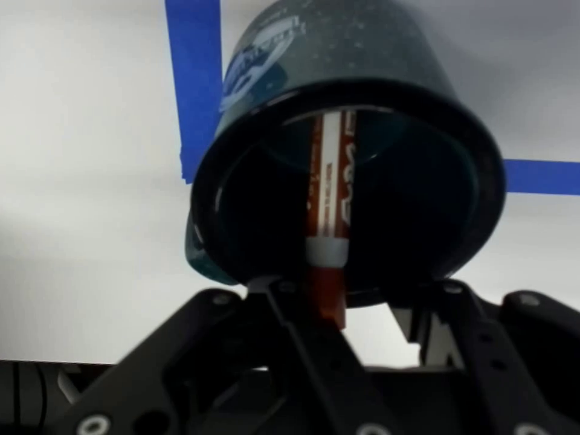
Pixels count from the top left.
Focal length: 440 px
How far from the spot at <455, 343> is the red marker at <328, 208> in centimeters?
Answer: 7.5 centimetres
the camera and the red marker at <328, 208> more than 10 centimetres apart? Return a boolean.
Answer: true
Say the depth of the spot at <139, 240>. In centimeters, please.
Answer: 29.5 centimetres
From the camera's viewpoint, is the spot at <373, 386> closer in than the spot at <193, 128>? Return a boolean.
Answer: true
